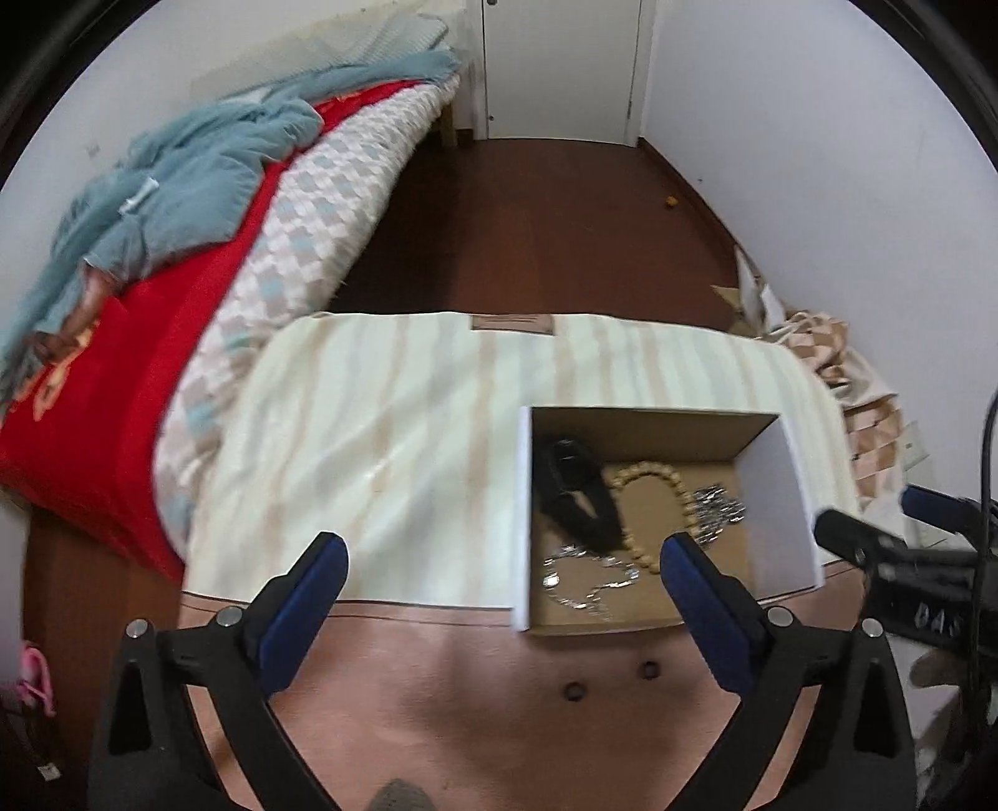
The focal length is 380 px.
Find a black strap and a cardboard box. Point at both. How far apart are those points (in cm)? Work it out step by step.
Black strap: at (566, 468), depth ~ 23.7 cm
Cardboard box: at (743, 451), depth ~ 24.7 cm
Difference in the image plane ~ 14.2 cm
Depth difference = 24.7 - 23.7 = 1.0 cm
Distance = sqrt(difference in the image plane**2 + depth difference**2) = sqrt(14.2**2 + 1.0**2) = 14.2 cm
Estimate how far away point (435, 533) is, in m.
0.238
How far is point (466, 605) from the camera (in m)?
0.220
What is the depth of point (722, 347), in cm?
31.9
